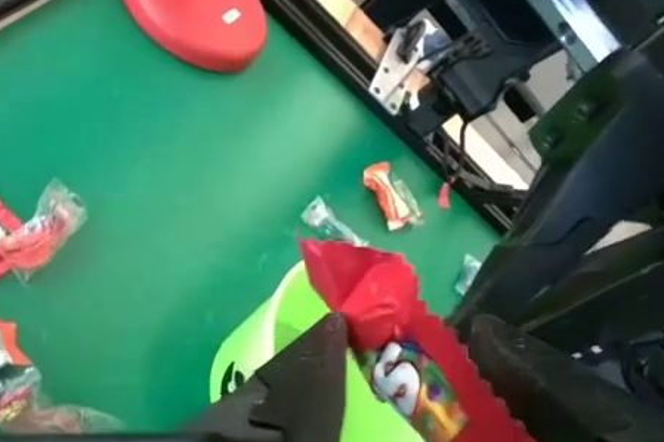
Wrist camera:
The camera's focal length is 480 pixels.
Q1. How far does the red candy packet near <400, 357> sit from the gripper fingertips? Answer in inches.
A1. Approximately 0.4 in.

